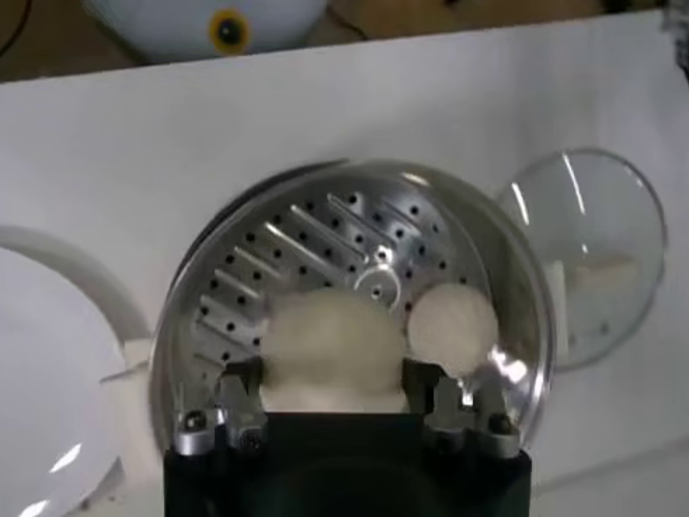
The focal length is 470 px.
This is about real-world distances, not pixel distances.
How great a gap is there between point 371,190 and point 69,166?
0.30m

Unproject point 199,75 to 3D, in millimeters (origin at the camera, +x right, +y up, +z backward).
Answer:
(-147, 186, -463)

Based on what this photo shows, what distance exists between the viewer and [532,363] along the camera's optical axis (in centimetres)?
37.3

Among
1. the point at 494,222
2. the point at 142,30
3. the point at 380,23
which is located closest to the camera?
the point at 494,222

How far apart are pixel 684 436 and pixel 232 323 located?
748 mm

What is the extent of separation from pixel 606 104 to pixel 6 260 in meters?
0.70

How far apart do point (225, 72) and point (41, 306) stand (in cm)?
29.9

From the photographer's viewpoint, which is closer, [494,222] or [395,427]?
[395,427]

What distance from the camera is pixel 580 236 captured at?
62.8cm

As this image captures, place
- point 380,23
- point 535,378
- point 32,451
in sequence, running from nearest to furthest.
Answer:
point 535,378 < point 32,451 < point 380,23

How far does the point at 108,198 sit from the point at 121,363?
0.548 ft

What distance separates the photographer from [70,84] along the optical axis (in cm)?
42.7

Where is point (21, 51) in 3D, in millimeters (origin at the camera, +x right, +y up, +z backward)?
(-721, 463, -984)

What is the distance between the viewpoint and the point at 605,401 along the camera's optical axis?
27.01 inches

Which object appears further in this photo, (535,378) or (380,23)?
(380,23)

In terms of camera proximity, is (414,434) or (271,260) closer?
(414,434)

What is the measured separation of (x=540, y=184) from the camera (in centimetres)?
59.9

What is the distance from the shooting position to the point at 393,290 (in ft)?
1.27

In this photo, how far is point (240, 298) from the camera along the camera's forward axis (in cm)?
35.5

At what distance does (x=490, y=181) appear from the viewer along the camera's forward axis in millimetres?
579

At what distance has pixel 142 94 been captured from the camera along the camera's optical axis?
44.9cm

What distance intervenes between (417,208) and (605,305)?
1.361 feet

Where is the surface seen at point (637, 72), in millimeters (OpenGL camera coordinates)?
(370, 235, -618)
